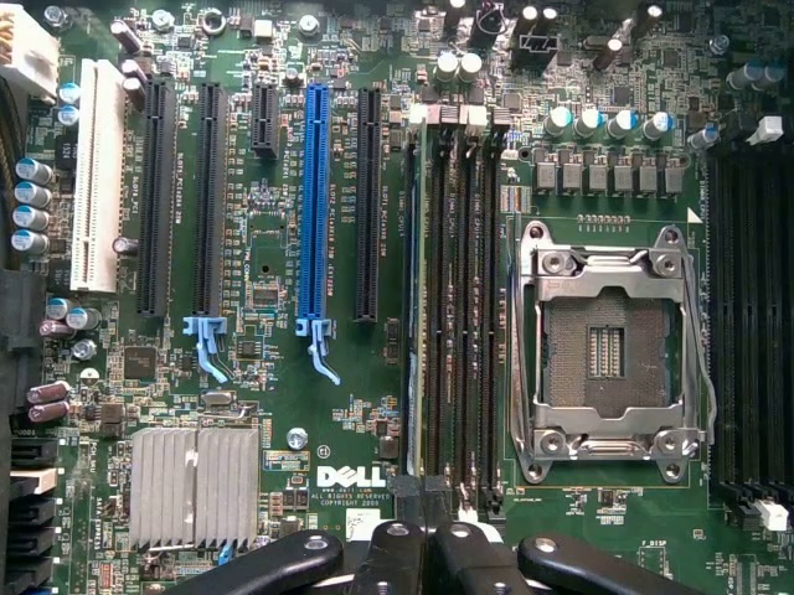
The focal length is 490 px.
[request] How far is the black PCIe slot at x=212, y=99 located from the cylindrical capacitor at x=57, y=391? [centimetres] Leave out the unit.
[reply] 12.6
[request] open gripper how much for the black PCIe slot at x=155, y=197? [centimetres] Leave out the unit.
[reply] 1.2
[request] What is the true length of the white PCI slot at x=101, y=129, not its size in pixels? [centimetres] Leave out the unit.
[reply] 8.6
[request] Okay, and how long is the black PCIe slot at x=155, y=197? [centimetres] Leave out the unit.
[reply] 8.9
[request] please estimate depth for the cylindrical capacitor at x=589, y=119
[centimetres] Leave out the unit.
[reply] 19.3
